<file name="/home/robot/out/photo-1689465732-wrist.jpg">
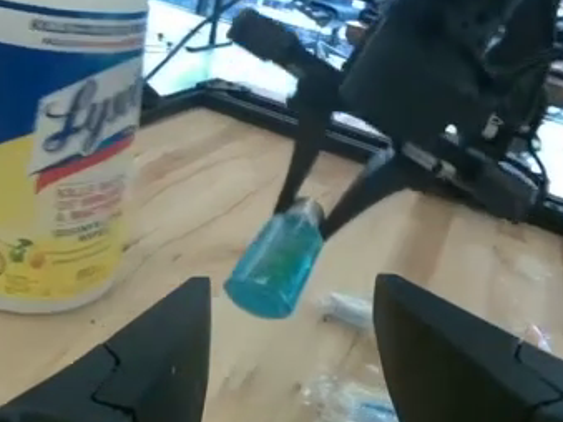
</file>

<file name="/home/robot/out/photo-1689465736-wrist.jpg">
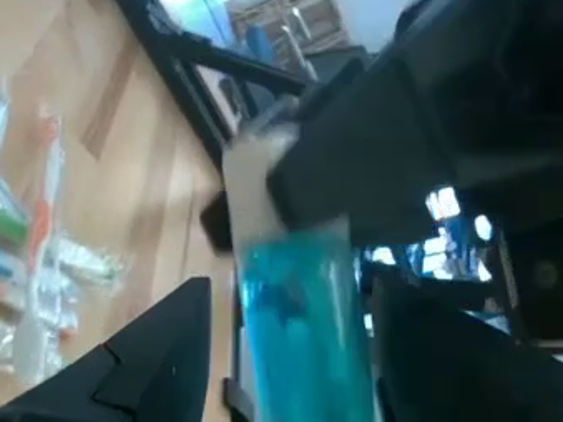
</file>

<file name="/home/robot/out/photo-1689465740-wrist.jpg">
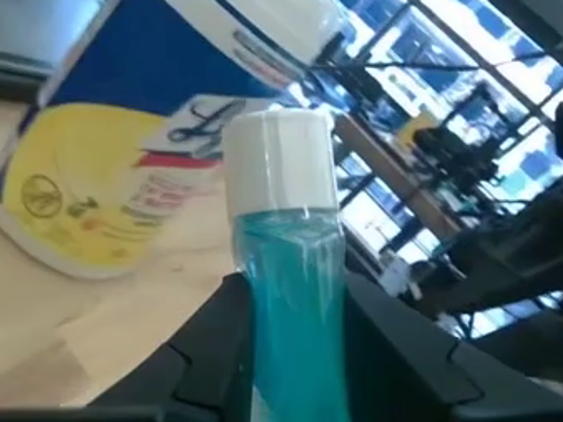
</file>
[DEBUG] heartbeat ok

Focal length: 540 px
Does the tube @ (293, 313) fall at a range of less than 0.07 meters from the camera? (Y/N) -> N.
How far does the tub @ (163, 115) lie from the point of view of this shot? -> Approx. 0.265 meters.
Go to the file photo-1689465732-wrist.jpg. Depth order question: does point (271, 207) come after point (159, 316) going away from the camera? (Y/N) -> Y.
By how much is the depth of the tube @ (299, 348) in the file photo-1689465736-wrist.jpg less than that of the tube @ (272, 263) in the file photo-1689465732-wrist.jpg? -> 0.169 meters.
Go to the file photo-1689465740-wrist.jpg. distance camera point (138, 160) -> Approx. 0.276 meters.
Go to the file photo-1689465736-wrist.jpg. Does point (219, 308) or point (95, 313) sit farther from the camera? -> Point (219, 308).
